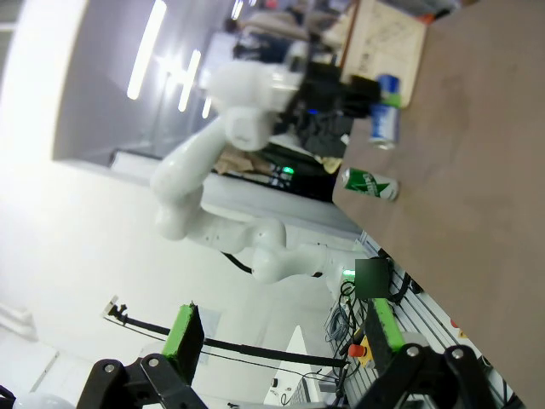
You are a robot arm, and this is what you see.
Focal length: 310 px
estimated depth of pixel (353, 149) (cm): 99.8
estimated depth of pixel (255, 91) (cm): 52.2
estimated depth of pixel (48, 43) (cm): 132.8
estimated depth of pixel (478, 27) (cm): 44.7
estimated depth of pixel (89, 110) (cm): 168.8
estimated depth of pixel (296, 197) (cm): 184.6
